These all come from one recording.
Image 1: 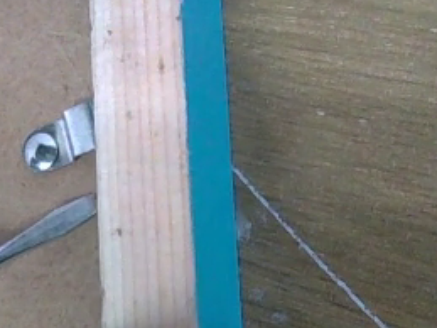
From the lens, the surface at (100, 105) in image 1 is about 9.2 cm away.
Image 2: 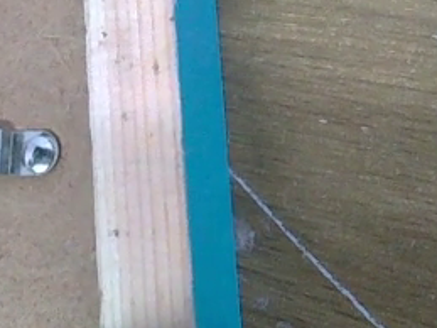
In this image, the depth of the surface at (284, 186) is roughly 10.4 cm.
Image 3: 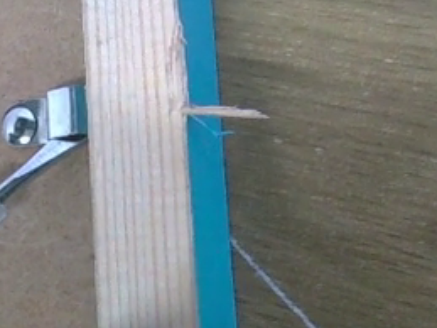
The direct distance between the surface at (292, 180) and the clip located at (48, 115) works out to 4.0 cm.
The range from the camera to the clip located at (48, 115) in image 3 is 10.5 cm.
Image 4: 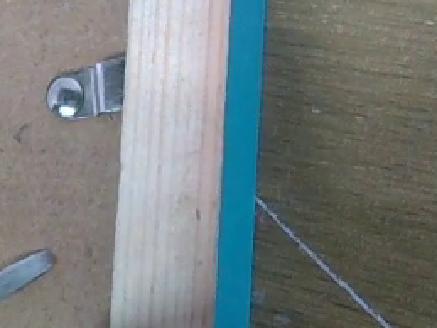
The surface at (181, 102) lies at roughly 8.8 cm from the camera.
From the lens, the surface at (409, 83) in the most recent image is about 9.8 cm away.
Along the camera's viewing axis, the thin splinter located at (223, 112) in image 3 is 9.5 cm out.
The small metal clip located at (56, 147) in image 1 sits 10.9 cm from the camera.
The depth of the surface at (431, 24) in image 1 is 10.1 cm.
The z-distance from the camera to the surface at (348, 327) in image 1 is 9.9 cm.
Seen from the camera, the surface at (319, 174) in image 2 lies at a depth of 10.3 cm.
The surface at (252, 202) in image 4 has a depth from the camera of 9.8 cm.
